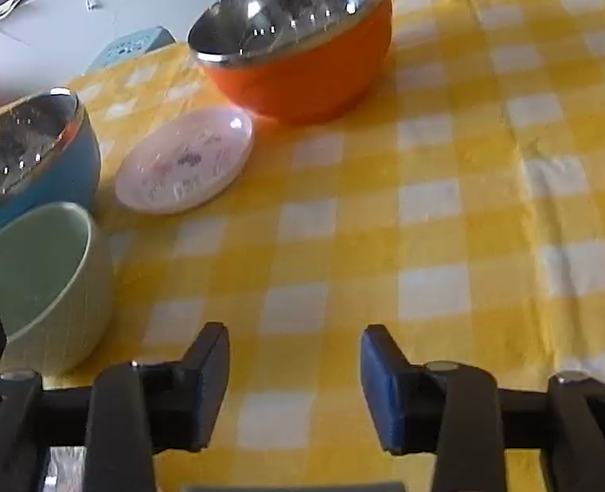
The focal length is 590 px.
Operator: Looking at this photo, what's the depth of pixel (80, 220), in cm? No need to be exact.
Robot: 28 cm
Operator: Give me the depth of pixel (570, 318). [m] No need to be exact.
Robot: 0.21 m
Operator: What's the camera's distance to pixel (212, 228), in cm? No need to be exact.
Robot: 32 cm
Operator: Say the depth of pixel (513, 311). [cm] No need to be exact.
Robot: 22 cm
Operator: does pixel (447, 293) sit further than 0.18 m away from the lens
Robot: yes
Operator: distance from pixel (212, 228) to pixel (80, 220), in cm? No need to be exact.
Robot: 7 cm
